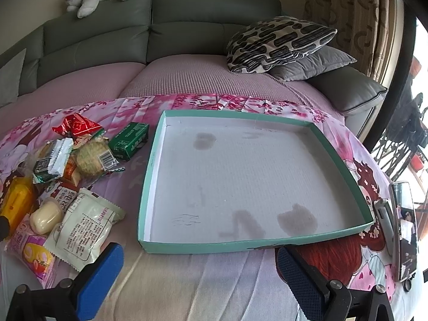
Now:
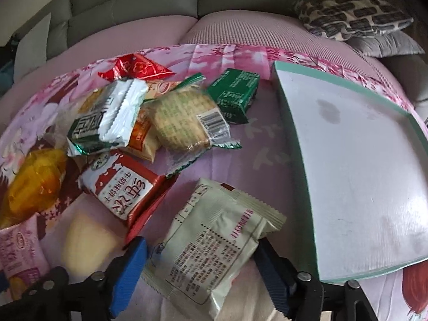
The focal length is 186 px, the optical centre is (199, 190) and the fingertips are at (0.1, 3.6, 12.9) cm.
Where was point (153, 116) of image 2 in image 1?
[75, 159]
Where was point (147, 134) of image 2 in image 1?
[74, 170]
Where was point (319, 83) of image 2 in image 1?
[207, 120]
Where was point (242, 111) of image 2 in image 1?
[127, 153]
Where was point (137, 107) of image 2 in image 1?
[67, 154]
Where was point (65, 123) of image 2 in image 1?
[31, 162]
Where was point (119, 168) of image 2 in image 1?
[61, 188]
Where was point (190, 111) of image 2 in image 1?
[94, 153]
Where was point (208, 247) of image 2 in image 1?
[86, 226]
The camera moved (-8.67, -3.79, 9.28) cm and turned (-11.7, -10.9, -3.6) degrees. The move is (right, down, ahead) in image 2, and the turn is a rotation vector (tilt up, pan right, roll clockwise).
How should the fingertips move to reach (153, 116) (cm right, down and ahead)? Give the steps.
Match in image 1: (75, 159)
Lens distortion: too large to triangulate
Depth by eye: about 12.8 cm
Right of the camera: about -3.4 cm
Down from the camera: about -5.5 cm
Offset = (right, down, depth) - fingertips = (-3.4, -5.5, 12.8) - (0.1, 3.6, 12.9) = (-3.5, -9.1, -0.1) cm
Between the fingers? no
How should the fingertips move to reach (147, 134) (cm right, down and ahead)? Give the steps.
Match in image 1: (74, 170)
Lens distortion: too large to triangulate
Depth by eye: about 13.8 cm
Right of the camera: about -4.1 cm
Down from the camera: about -4.4 cm
Offset = (right, down, depth) - fingertips = (-4.1, -4.4, 13.8) - (0.1, 3.6, 12.9) = (-4.2, -8.0, 0.9) cm
Between the fingers? no
